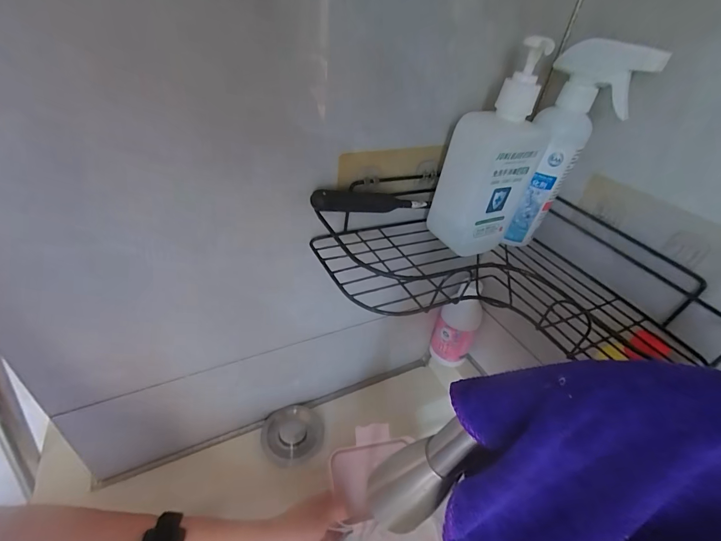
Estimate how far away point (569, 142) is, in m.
0.330
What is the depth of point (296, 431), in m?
0.478
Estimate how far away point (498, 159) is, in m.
0.318
